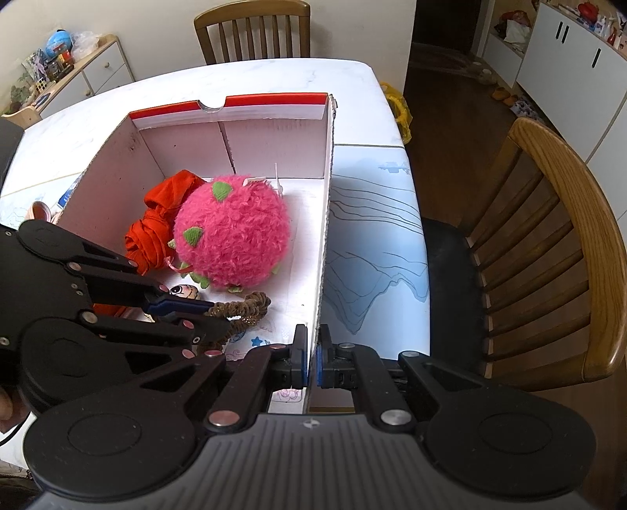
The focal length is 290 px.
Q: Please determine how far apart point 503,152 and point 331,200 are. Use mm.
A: approx 368 mm
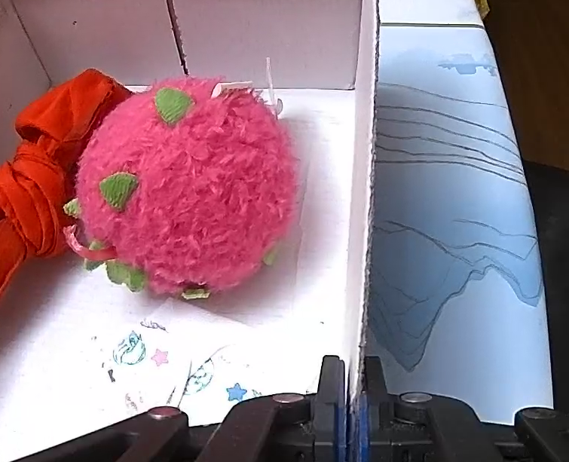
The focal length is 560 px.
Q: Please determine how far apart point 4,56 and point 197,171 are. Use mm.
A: approx 160 mm
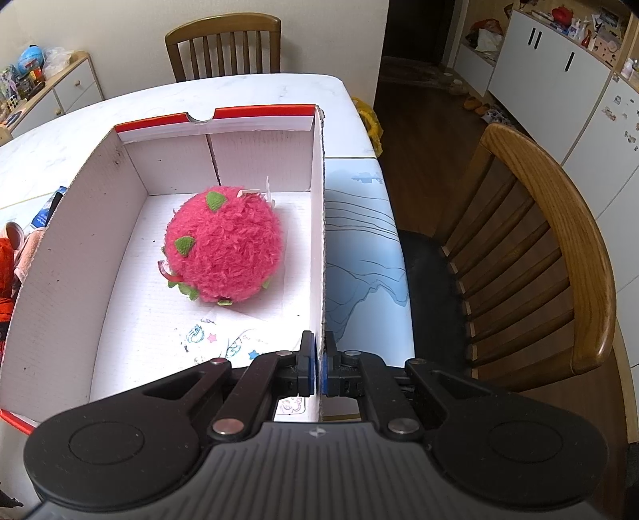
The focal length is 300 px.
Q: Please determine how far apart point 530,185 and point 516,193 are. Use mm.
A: approx 1263 mm
